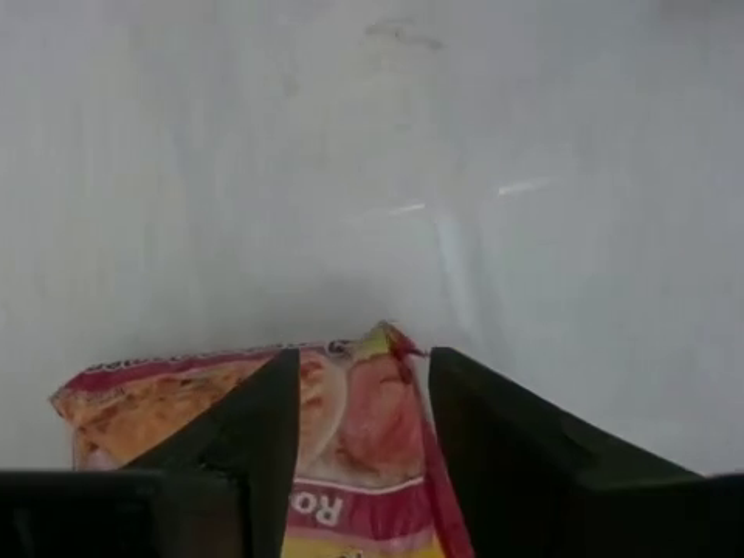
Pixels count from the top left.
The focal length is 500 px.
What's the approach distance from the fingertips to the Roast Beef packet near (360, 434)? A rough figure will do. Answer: 1 in
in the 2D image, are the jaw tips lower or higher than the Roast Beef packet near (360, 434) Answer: higher
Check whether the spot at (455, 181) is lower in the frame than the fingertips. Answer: no
